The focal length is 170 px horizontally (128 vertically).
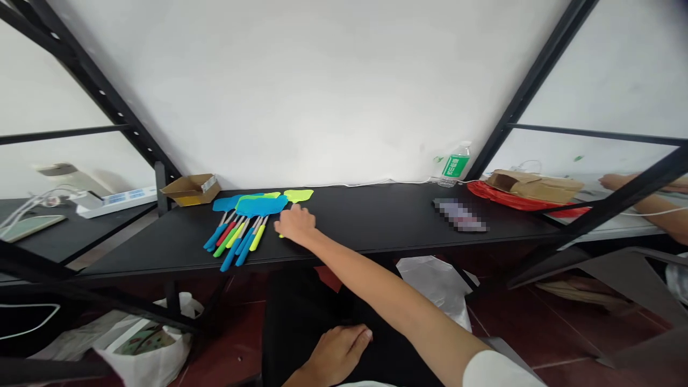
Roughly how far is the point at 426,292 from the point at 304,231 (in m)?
0.956

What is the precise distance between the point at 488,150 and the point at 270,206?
2.800 feet

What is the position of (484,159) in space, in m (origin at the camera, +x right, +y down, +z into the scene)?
(0.558, -0.186, 0.696)

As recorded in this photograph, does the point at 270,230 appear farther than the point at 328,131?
No

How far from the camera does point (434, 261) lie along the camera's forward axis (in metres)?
1.149

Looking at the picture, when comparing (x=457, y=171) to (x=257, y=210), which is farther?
(x=457, y=171)

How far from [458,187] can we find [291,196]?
0.672 metres

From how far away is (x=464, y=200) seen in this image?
0.622 metres

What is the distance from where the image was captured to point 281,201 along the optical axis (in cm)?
56.4

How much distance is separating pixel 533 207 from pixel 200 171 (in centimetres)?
112.1

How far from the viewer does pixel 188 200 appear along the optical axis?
550 millimetres

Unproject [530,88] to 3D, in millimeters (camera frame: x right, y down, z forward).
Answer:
(540, -411, 506)

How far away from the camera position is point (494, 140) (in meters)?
0.638

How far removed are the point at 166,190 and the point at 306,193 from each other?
16.08 inches

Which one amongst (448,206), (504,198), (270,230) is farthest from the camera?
(504,198)

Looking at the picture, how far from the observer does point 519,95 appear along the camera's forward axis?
1.721ft

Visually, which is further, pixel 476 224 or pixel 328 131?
pixel 328 131

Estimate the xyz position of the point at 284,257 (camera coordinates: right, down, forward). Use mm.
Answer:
(-140, 184, 377)

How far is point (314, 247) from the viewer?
0.328 metres

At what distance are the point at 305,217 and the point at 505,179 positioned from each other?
0.749 metres

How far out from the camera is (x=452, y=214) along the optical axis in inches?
19.51

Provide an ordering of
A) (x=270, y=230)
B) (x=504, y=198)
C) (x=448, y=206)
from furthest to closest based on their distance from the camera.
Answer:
(x=504, y=198) → (x=448, y=206) → (x=270, y=230)

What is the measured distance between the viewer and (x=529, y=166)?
706mm
